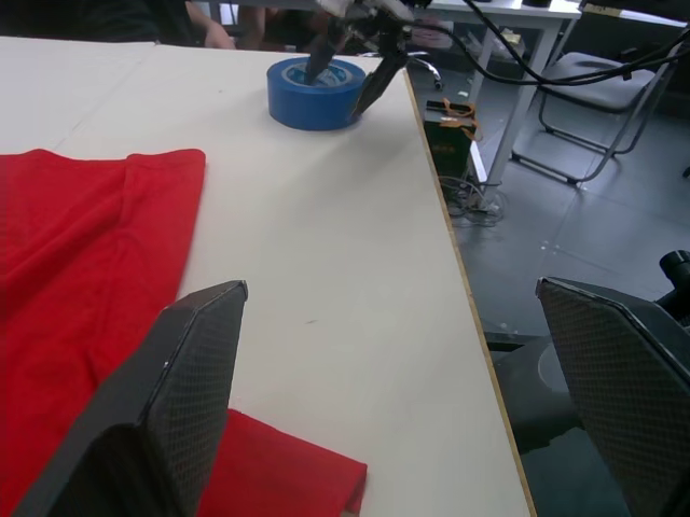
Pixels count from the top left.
**How far does the camera sit from the spot at x=240, y=416 (centimeters)?**
about 21.0 centimetres

**Compare the spot at x=385, y=340 with the spot at x=194, y=296: which one is closer to the camera?**
the spot at x=194, y=296

**the depth at the spot at x=451, y=228 (centimeters)?**
about 34.2 centimetres

**How much distance separates the camera from the spot at x=585, y=301 (centimeters)?**
about 8.2 centimetres

**Could you estimate how far the spot at x=422, y=399 is from the camera (centimeters)?**
about 23.1 centimetres

**What's the depth of the spot at x=610, y=428 in this frame (centimeters)?**
about 7.4 centimetres

